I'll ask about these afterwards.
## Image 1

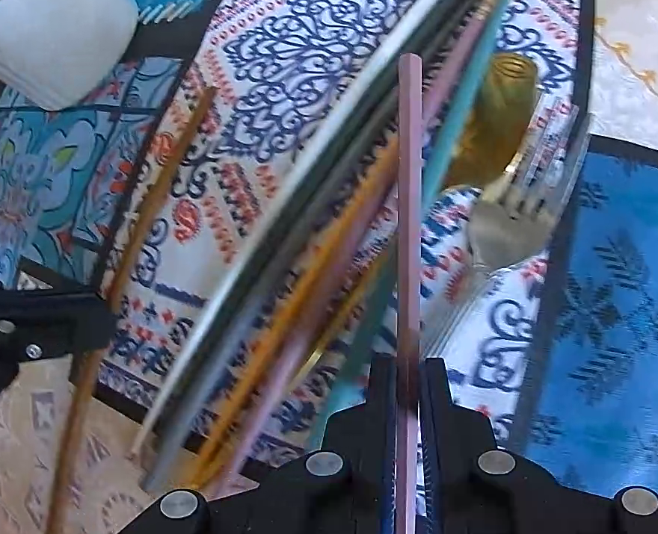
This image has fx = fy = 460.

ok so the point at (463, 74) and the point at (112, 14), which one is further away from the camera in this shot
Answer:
The point at (112, 14).
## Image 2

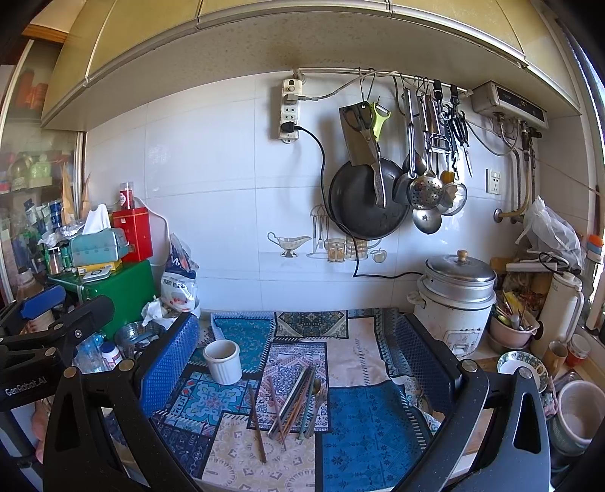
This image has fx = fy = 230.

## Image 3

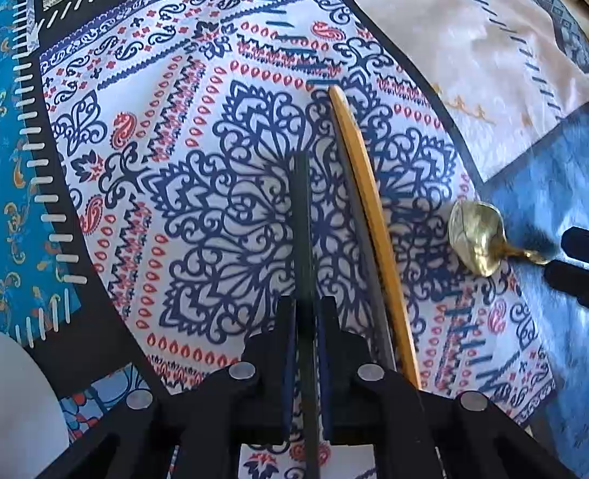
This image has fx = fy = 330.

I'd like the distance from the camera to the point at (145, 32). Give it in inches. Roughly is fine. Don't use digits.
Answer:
Five inches.
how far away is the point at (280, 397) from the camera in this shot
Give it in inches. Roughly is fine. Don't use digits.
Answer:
Three inches.
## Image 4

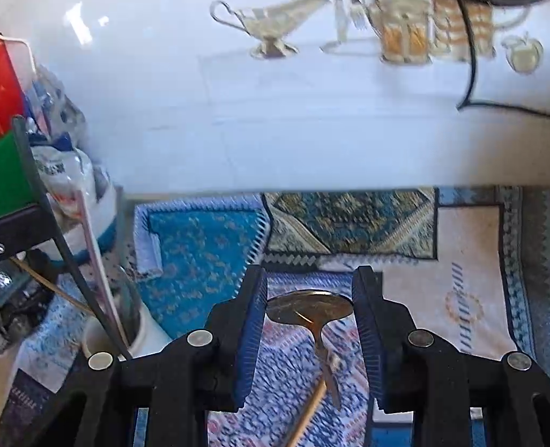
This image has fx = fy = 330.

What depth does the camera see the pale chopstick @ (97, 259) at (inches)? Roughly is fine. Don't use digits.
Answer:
Thirteen inches.
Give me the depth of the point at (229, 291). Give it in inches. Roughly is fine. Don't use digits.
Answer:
Seventeen inches.
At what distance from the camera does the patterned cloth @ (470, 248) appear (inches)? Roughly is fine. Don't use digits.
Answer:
Sixteen inches.
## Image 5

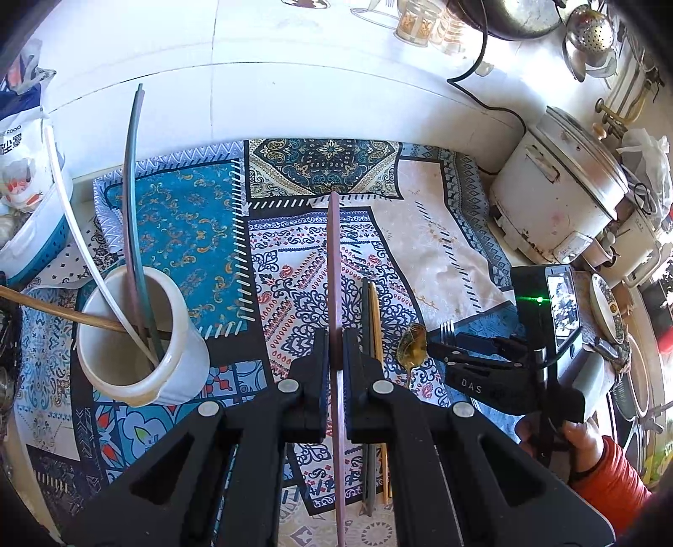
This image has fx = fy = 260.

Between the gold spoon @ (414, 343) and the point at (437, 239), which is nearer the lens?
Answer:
The gold spoon @ (414, 343).
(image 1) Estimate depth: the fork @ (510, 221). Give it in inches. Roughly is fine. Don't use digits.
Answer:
Five inches.
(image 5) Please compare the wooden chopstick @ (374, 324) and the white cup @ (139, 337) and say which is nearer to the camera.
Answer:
The white cup.
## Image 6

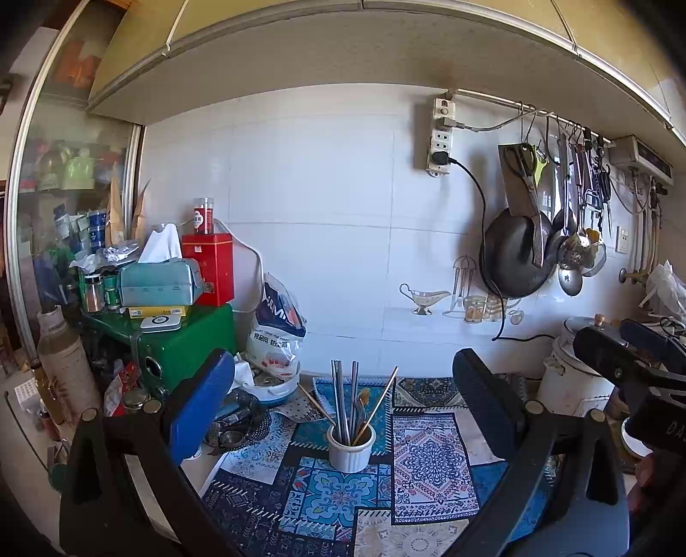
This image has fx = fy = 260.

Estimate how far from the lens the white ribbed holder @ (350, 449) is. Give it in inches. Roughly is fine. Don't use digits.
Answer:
Sixteen inches.
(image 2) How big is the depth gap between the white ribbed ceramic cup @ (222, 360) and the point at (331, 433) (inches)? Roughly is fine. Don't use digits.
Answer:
Four inches.
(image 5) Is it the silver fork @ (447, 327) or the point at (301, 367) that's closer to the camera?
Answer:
The point at (301, 367).
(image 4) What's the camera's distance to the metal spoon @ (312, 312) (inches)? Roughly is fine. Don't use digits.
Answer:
Five inches.
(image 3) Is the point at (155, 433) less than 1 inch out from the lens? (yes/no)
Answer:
No.
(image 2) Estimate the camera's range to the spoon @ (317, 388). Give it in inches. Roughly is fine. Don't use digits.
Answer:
Twenty inches.
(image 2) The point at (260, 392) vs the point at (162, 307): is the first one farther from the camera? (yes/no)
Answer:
No.
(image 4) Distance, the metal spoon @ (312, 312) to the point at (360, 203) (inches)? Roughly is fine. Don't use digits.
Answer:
Thirteen inches.
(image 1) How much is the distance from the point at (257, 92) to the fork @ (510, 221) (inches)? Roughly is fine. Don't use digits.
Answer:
Four inches.
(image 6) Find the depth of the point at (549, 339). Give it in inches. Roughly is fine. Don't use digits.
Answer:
Twenty-four inches.
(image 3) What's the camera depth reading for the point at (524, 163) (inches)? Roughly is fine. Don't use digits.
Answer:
Six inches.
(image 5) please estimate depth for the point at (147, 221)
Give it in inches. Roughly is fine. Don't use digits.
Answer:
Eleven inches.
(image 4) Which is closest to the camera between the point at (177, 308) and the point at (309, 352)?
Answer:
The point at (309, 352).
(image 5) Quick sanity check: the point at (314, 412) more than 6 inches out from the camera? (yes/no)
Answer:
No.
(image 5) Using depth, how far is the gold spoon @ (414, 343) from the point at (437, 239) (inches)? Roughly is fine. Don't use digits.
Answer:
Seven inches.
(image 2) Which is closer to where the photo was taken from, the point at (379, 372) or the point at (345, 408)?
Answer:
The point at (345, 408).
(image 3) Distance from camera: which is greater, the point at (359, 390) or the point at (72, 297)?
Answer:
The point at (72, 297).
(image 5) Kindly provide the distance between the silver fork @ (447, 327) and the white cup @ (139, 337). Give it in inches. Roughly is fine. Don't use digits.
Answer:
Twelve inches.
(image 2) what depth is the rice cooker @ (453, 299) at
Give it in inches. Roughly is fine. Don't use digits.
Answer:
Nineteen inches.
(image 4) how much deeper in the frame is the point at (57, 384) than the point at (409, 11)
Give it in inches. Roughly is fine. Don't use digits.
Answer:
Four inches.
